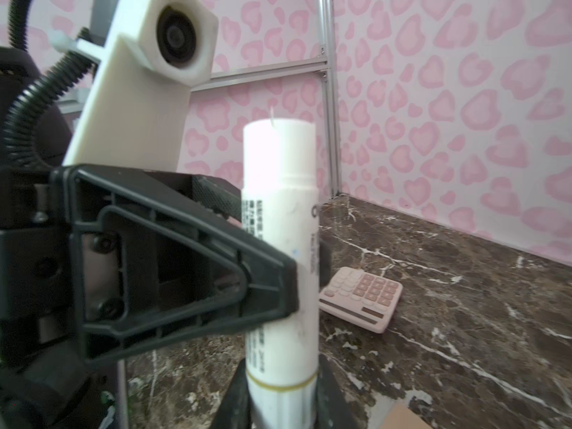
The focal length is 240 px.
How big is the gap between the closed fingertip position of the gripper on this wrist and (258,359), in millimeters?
26

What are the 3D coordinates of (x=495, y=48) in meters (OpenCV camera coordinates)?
(0.384, -0.286, 0.453)

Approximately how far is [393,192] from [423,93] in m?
0.255

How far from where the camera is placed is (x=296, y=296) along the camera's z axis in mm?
65

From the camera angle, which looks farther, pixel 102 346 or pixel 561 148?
pixel 561 148

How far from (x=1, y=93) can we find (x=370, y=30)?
729mm

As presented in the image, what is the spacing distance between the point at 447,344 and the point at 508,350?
0.072m

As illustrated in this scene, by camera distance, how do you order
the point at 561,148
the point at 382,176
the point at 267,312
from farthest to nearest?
the point at 382,176
the point at 561,148
the point at 267,312

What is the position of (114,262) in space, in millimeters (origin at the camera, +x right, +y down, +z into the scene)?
(-63, 17, 86)

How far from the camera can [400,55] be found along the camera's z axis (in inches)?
23.06

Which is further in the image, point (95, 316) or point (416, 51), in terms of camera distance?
point (416, 51)

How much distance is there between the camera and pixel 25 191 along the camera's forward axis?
81 millimetres

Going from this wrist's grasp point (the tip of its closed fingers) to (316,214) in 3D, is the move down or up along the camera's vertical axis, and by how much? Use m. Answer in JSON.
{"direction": "up", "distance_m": 0.051}

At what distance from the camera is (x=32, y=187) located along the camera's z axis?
83mm

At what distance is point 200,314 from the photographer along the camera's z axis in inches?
2.87

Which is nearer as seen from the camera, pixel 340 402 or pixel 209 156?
pixel 340 402

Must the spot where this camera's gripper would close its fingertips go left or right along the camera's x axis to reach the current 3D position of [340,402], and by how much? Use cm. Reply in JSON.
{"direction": "right", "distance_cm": 1.8}

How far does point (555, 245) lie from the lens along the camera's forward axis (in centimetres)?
47.3

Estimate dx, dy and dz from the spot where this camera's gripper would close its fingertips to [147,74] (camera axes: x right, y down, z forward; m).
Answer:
(-0.059, -0.109, 0.012)

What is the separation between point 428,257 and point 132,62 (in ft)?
1.858

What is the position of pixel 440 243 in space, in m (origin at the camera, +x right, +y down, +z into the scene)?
(0.343, 0.060, 0.543)

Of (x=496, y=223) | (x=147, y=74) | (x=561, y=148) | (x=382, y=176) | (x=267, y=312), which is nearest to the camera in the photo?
(x=267, y=312)

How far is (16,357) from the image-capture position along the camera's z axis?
78 millimetres

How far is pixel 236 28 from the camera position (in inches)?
23.16

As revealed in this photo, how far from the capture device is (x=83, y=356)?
0.264 feet

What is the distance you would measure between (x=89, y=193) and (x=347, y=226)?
629 mm

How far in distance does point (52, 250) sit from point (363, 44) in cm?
77.2
